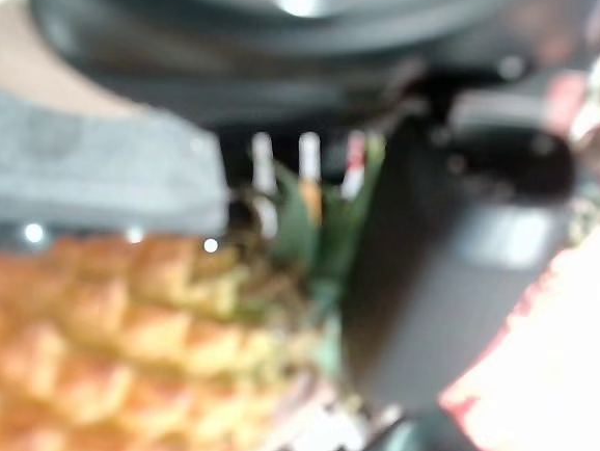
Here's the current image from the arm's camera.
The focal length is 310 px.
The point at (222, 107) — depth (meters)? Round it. Depth: 0.07 meters.
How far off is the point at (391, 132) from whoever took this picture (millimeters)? Maybe 62 millimeters.
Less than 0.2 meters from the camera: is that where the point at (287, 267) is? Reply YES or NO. YES
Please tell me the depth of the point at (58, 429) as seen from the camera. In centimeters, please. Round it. The depth is 7 centimeters.
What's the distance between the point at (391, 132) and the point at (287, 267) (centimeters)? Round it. It's about 6 centimeters.
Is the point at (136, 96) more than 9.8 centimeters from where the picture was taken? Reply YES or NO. NO
